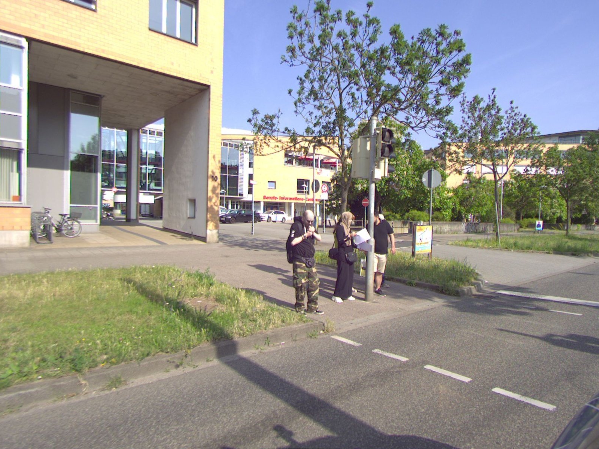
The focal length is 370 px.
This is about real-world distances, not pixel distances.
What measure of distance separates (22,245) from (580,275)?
17.1 metres

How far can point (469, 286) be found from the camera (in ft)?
26.8

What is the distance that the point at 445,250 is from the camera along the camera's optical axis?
1587cm

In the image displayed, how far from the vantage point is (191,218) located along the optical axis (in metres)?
17.3

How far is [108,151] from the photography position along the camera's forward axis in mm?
46893

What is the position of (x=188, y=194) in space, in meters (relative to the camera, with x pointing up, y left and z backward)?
(1.37, 5.24, -17.50)

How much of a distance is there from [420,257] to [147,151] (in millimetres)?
43523

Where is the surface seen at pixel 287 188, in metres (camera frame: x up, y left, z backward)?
(5.40, 1.94, -58.31)

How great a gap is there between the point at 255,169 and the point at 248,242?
41.6 m

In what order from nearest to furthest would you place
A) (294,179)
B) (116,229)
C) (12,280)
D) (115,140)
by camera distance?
(12,280)
(116,229)
(115,140)
(294,179)

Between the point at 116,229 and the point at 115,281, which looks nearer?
the point at 115,281

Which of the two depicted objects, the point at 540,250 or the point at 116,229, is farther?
the point at 116,229

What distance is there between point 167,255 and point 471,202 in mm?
39520

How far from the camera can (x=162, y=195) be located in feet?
65.3

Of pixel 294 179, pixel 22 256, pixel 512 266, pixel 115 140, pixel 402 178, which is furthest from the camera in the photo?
pixel 294 179

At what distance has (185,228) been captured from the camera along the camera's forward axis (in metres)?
17.8

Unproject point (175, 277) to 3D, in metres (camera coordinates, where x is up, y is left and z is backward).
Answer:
(-1.06, 2.57, -7.68)

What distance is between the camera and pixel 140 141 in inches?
977

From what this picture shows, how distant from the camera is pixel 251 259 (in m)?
11.4

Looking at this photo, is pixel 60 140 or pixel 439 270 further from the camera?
pixel 60 140

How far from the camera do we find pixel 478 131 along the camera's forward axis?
59.4 ft

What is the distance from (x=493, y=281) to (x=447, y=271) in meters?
1.43

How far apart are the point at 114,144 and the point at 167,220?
3138 cm
